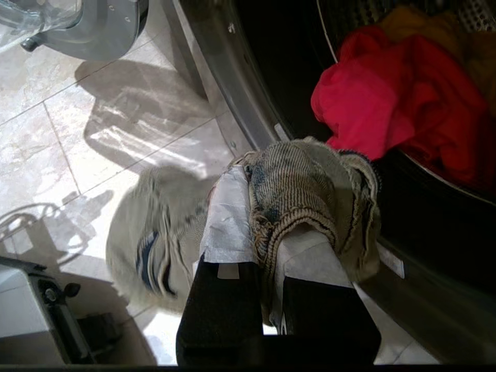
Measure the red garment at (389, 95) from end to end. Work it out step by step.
Real size: about 19.4 cm
Edges: (320, 76), (493, 125)
Apparent size = sqrt((493 - 320)^2 + (125 - 76)^2) = 180 px
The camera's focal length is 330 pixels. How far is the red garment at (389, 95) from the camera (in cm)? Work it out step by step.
Depth = focal length * real size / apparent size = 330 * 19.4 / 180 = 35.6 cm
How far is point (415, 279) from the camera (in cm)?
34.0
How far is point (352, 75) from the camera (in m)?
0.359
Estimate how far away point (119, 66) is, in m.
0.981
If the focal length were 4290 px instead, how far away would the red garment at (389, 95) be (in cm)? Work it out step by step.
Depth = focal length * real size / apparent size = 4290 * 19.4 / 180 = 462.4 cm
